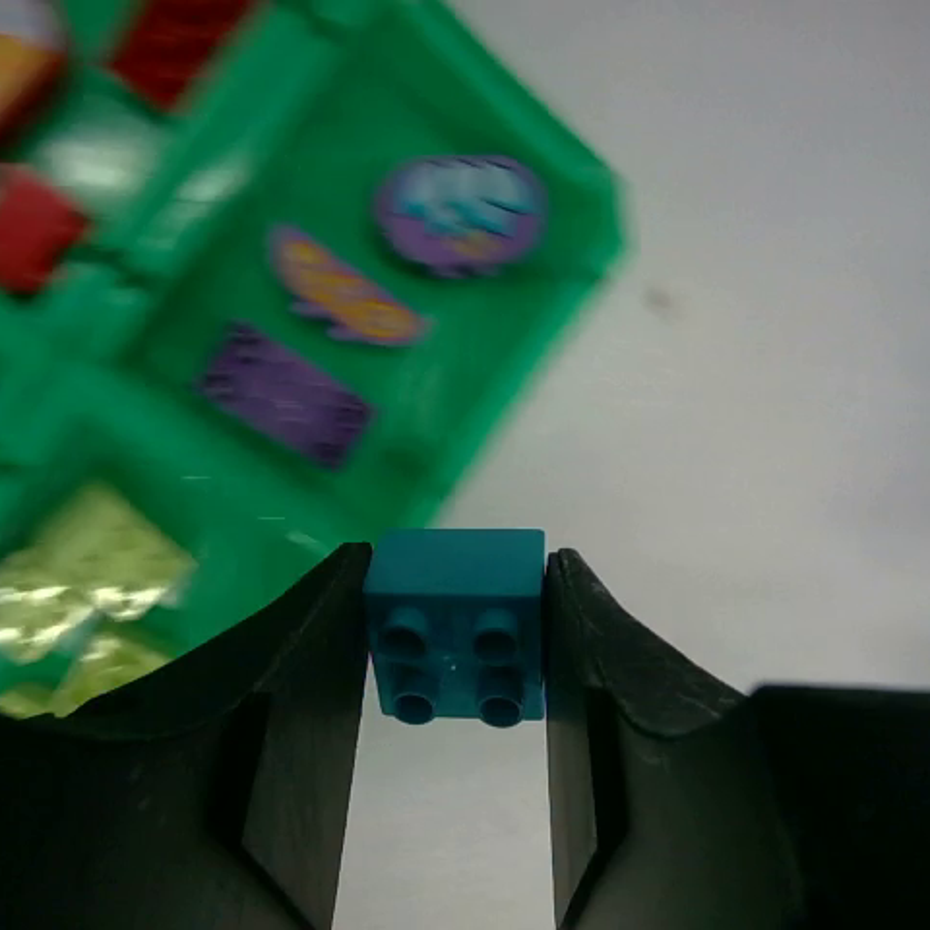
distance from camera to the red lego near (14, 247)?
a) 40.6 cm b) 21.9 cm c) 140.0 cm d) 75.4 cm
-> b
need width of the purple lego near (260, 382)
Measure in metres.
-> 0.031 m
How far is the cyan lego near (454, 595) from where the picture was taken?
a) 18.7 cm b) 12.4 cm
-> b
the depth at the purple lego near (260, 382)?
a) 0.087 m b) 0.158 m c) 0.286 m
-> c
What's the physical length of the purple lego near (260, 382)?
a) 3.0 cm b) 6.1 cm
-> b
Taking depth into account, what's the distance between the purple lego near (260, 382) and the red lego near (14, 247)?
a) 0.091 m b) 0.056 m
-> a
